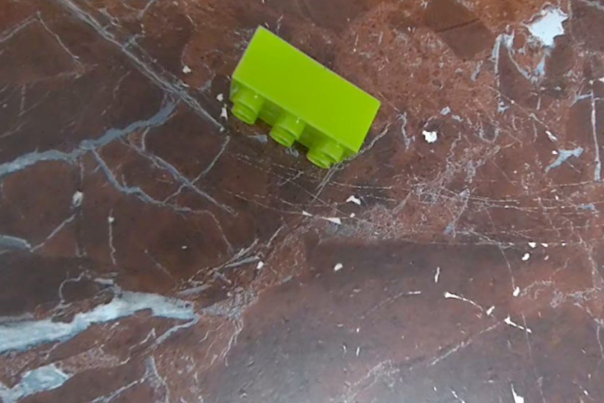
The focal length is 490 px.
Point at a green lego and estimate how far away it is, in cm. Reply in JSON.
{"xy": [317, 112], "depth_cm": 16.3}
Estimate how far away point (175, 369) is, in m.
0.175
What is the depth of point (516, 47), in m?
0.220
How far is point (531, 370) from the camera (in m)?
0.209
